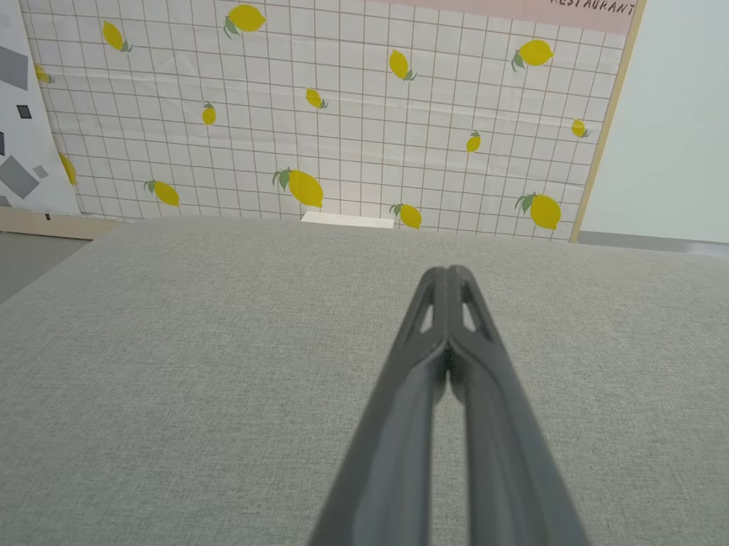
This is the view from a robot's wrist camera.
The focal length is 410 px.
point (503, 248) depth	469mm
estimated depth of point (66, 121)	1003mm
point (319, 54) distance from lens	849mm
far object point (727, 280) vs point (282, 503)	point (727, 280)
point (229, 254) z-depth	442mm
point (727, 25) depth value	810mm
